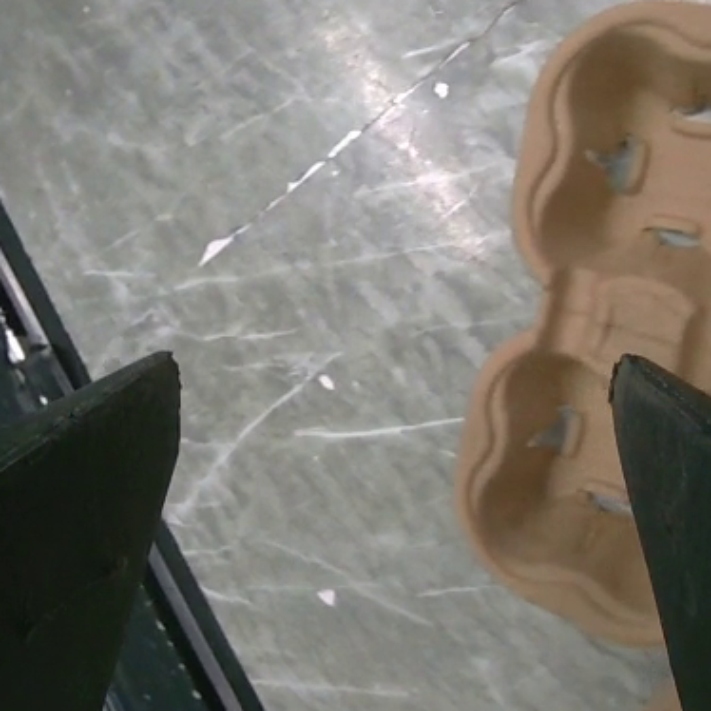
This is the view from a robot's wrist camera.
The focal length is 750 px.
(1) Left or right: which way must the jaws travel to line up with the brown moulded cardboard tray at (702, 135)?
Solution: Right
